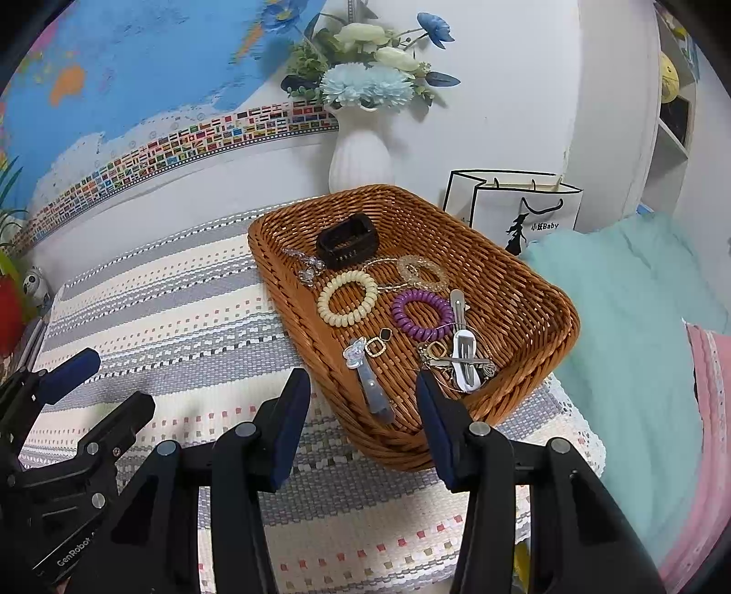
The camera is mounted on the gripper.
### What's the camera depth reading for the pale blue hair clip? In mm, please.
188mm

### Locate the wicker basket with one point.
(526, 293)

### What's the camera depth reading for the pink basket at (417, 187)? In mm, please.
not in the image

